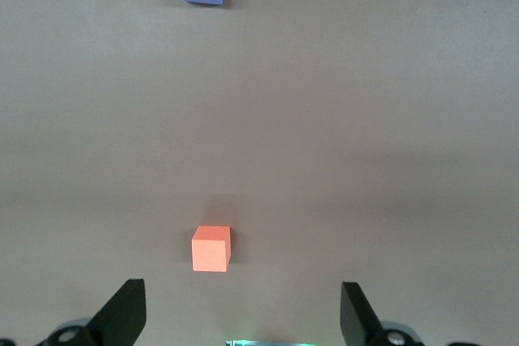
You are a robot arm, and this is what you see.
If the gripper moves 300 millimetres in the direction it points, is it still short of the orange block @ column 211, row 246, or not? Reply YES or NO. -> YES
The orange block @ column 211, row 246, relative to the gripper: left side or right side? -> left
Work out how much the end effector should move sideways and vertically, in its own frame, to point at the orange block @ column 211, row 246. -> left: 85 millimetres; down: 129 millimetres
